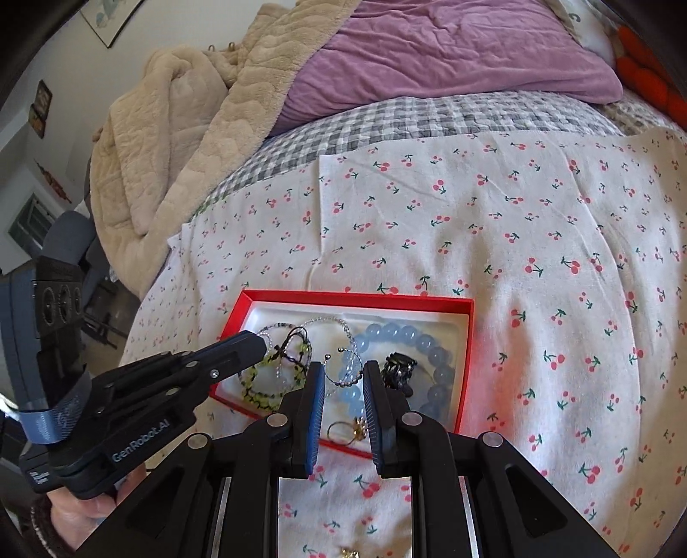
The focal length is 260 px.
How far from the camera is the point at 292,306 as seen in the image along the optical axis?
19.7 cm

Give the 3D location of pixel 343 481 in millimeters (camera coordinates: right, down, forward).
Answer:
(-1, 121, 148)

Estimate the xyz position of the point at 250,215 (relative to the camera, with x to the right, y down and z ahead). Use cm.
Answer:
(-13.1, -12.1, 33.9)

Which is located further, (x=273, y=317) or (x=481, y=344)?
(x=273, y=317)

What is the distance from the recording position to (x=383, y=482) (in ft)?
0.46

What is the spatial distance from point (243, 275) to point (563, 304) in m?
0.32

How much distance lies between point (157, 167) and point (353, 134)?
54.1 cm

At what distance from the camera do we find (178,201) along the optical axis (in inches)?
18.17

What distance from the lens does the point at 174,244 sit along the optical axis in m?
0.45

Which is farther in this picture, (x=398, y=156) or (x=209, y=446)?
(x=398, y=156)

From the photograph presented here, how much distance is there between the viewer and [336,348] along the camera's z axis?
0.17 m

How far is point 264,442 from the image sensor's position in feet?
0.22

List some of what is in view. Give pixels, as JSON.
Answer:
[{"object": "small open wire ring", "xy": [341, 367]}, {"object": "green bead bracelet", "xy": [258, 393]}, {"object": "thin silver bead strand", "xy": [326, 322]}, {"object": "pale blue bead bracelet", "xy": [412, 337]}, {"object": "purple pillow", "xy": [430, 52]}, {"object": "small beaded ring", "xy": [269, 333]}]

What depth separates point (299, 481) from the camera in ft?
0.52

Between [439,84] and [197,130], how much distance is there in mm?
648

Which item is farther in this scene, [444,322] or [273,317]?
[273,317]

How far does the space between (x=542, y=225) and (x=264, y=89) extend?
551mm

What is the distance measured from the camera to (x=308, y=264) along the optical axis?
26.2 centimetres
